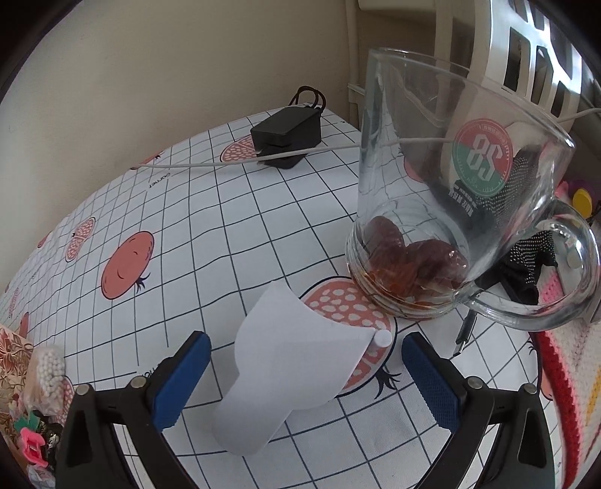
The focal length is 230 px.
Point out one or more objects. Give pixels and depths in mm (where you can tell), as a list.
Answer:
- fruit-print tablecloth [210, 241]: 163 mm
- glass mug [451, 196]

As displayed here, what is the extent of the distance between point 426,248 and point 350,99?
39.1cm

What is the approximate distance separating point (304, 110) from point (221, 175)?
0.105 meters

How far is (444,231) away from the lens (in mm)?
77

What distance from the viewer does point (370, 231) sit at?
0.353 ft

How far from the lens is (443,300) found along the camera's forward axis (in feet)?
0.335

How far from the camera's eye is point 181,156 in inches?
9.55

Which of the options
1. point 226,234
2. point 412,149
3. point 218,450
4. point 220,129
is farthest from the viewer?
point 220,129

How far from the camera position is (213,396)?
10.7cm

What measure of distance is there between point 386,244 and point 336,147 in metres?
0.154

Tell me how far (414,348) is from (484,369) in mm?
62

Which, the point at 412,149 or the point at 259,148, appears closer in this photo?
the point at 412,149

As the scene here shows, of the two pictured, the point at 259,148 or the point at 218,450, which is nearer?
the point at 218,450

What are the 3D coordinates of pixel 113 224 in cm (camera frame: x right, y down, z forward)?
(-21.9, -4.7, 19.4)

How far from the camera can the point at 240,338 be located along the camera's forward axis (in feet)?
0.399

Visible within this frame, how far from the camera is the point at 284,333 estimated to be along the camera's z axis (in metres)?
0.121

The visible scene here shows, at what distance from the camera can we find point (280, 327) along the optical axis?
123 mm

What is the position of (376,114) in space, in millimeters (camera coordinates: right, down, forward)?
(24, -52, 64)
